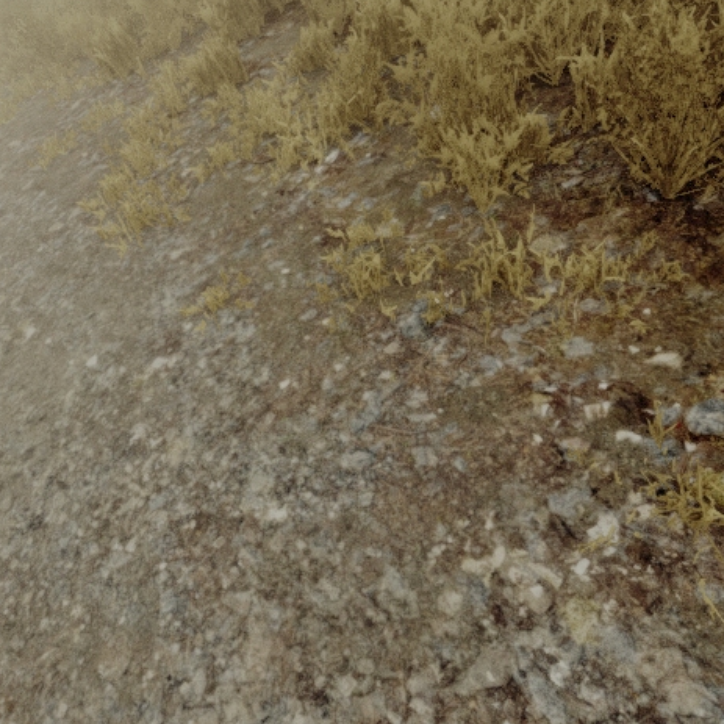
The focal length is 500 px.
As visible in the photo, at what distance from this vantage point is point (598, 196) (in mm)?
2220

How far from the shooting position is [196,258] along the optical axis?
286cm

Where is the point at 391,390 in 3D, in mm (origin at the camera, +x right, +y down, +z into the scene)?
(102, 113, 1904)

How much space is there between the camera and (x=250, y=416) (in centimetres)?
201

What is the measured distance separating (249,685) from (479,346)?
1.37 metres

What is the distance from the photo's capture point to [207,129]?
3.90 meters

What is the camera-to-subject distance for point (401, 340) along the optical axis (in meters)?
2.04

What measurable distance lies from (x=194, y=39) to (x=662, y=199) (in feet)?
16.9

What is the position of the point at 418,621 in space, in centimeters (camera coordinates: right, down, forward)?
(15, 74, 138)

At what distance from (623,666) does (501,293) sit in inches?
51.1

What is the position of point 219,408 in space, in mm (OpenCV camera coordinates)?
(-619, 206, 2090)

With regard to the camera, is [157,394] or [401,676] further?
[157,394]

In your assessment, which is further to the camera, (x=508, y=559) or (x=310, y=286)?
(x=310, y=286)

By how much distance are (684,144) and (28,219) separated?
4.40m

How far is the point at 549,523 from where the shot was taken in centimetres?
146

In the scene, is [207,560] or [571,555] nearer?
[571,555]

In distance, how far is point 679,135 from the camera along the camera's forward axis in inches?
74.5

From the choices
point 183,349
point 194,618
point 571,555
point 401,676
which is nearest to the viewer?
point 401,676

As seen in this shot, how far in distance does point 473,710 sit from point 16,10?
328 inches

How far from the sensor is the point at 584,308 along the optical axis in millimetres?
1894

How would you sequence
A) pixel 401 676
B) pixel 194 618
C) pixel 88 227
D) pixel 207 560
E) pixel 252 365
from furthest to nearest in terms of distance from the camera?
pixel 88 227, pixel 252 365, pixel 207 560, pixel 194 618, pixel 401 676

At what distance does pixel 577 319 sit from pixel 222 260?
1.82 metres

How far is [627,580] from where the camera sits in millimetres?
1327
